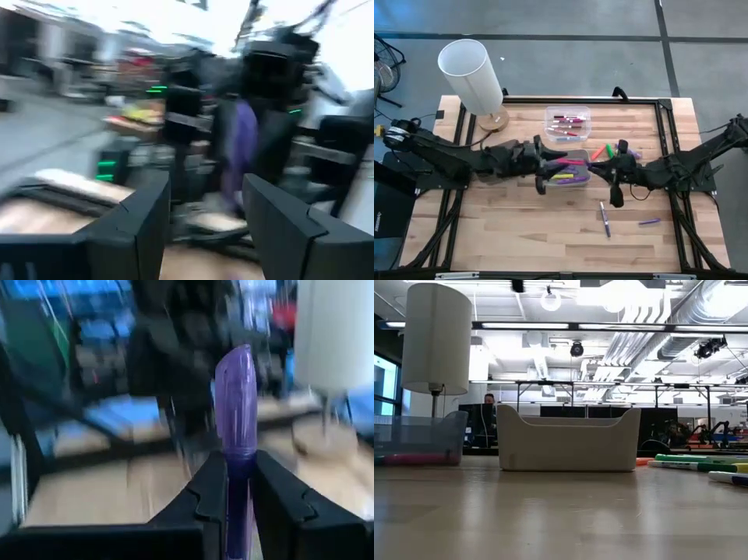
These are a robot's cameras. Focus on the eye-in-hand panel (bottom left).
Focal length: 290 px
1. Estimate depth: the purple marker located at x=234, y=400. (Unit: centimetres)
10.0 cm.
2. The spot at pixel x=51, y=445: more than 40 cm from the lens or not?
Yes.
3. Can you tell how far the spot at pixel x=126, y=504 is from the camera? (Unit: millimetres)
562 mm.
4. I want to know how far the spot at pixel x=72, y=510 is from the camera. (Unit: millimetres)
570 mm.
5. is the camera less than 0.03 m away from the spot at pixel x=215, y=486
No.
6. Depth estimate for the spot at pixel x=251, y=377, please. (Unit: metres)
0.101 m.
